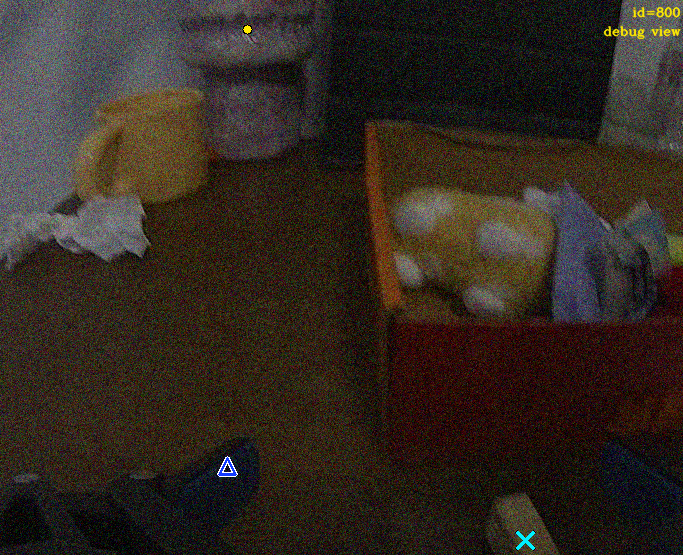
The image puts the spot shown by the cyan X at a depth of 14.1 centimetres.
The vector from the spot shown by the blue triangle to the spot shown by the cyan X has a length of 9.1 centimetres.
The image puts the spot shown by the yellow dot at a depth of 43.2 centimetres.
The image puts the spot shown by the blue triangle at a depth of 12.3 centimetres.
